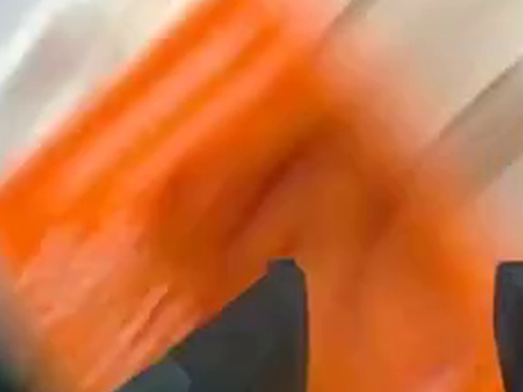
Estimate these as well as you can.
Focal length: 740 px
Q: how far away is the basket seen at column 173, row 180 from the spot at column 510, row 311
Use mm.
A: 166 millimetres
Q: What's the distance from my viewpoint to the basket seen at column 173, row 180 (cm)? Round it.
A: 25 centimetres
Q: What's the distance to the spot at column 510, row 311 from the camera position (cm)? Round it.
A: 10 centimetres
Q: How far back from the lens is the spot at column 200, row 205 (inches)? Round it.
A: 10 inches
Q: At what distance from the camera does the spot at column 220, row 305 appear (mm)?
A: 247 millimetres
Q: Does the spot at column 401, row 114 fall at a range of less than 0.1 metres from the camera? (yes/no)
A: no
